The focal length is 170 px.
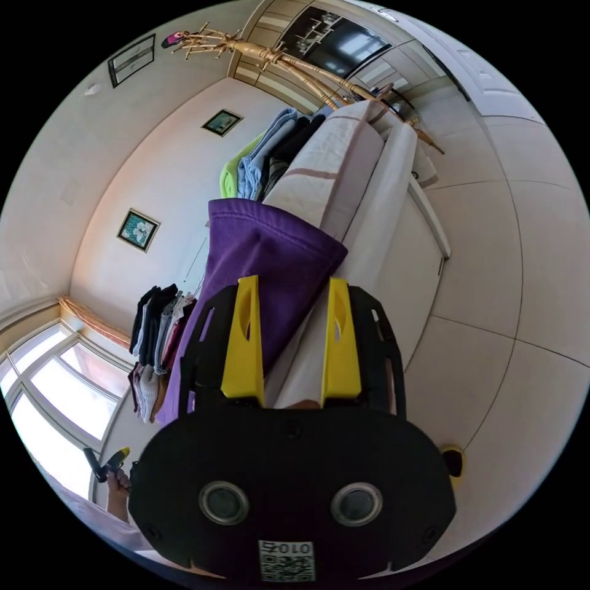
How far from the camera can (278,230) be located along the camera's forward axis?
17.1 centimetres

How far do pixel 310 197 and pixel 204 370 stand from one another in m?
0.204

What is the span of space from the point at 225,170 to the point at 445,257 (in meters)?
0.706

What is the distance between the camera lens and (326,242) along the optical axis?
16.2 cm

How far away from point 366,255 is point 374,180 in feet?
0.421

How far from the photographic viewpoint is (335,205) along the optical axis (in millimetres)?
187

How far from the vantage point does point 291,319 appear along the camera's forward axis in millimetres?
166

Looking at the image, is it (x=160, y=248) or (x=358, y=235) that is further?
(x=160, y=248)

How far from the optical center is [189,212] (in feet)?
5.935

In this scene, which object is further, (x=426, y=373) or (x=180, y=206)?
(x=180, y=206)

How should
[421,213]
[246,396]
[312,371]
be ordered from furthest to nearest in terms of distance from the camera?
[421,213] > [312,371] > [246,396]

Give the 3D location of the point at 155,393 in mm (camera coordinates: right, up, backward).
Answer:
(-700, -451, -624)

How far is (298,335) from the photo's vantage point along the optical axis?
0.597ft

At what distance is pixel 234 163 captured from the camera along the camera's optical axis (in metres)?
0.232

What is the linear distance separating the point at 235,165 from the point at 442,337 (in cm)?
69.0

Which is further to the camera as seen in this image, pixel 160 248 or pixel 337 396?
pixel 160 248

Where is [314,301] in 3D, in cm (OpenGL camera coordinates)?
(1.8, 0.1, -17.2)

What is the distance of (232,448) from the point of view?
39 millimetres

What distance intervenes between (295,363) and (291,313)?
0.201 ft

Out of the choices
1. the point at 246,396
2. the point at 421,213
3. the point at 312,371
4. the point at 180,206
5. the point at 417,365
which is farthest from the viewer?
the point at 180,206

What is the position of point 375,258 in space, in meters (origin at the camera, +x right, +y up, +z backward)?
(0.102, 0.057, -0.206)

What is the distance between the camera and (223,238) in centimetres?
20.3

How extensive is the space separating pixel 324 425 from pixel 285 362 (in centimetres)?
14.2
